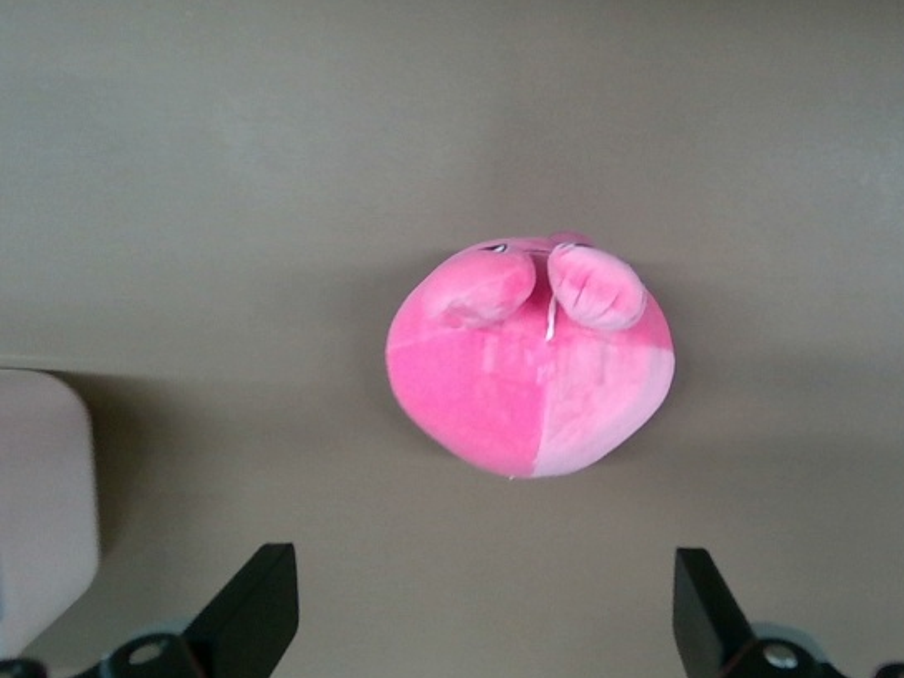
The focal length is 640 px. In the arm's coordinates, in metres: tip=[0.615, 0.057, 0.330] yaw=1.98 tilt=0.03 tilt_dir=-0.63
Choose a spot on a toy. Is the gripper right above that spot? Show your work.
Toy: at (531, 365)
Spot straight below the gripper: (520, 389)
Gap right in the picture ≈ 0.006 m
Gap up in the picture ≈ 0.015 m
Picture right, in the arm's axes = (cos(yaw), sin(yaw)) = (cos(1.98), sin(1.98)) = (-0.398, 0.917)
Picture up, in the arm's axes = (-sin(yaw), cos(yaw)) = (-0.917, -0.398)
Move = gap right × picture right + gap up × picture up = 0.006 × (-0.398, 0.917) + 0.015 × (-0.917, -0.398) = (-0.016, 0.000) m
Goal = tip + move = (0.615, 0.057) + (-0.016, 0.000) = (0.599, 0.057) m
Distance to move = √((-0.016)² + 0.000²) = 0.016 m
Lined up (within 0.02 m)? 0.016 < 0.02, so yes
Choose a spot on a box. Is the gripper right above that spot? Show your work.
Box: at (42, 494)
Spot straight below the gripper: (520, 389)
Gap right in the picture ≈ -0.330 m
Gap up in the picture ≈ -0.082 m
Picture right, in the arm's axes = (cos(yaw), sin(yaw)) = (cos(1.98), sin(1.98)) = (-0.398, 0.917)
Picture up, in the arm's axes = (-sin(yaw), cos(yaw)) = (-0.917, -0.398)
Move = gap right × picture right + gap up × picture up = -0.330 × (-0.398, 0.917) + (-0.082) × (-0.917, -0.398) = (0.207, -0.270) m
Goal = tip + move = (0.615, 0.057) + (0.207, -0.270) = (0.822, -0.213) m
Distance to move = √(0.207² + (-0.270)²) = 0.340 m
Lined up (within 0.02 m)? 0.340 ≥ 0.02, so no
